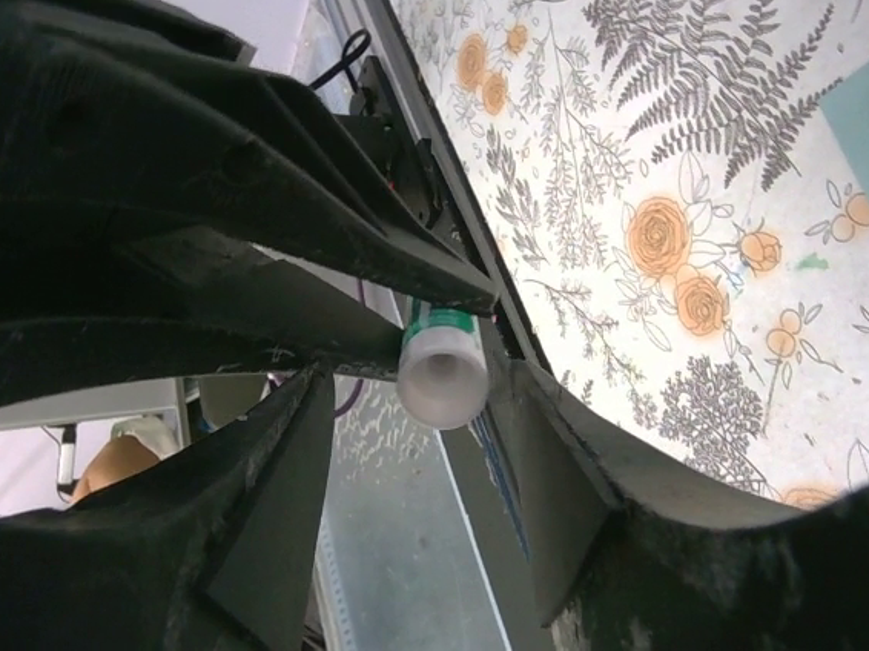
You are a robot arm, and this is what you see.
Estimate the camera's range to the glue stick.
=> 0.141 m
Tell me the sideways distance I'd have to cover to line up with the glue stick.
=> Right 0.005 m
